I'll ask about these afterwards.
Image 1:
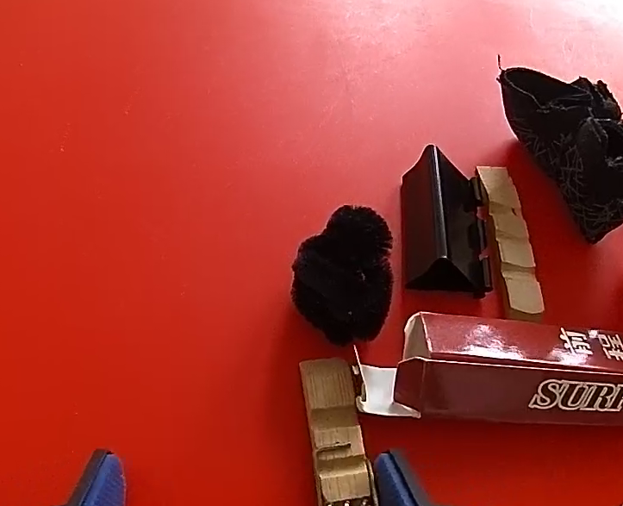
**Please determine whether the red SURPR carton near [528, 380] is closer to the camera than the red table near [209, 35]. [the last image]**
yes

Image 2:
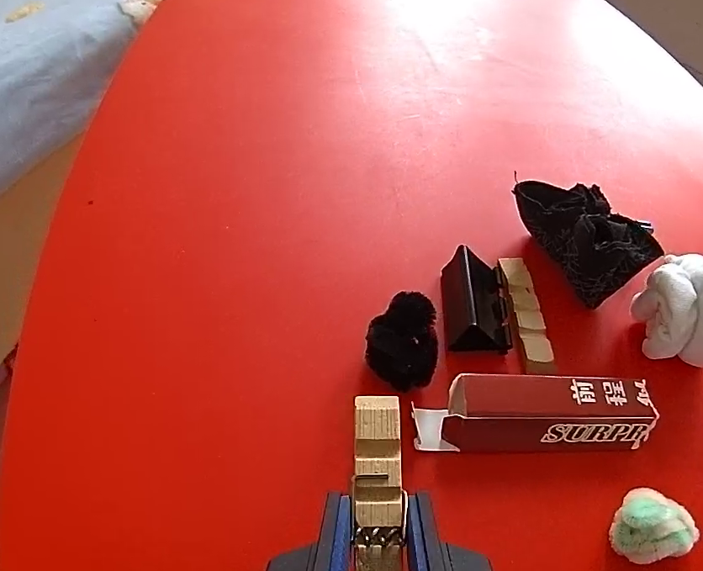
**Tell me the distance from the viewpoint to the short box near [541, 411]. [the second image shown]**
164 millimetres

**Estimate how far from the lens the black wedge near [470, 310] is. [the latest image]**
186 millimetres

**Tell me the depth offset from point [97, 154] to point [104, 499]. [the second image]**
-116 millimetres

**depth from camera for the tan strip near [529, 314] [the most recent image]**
202 millimetres

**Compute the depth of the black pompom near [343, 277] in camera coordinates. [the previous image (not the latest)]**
125 millimetres

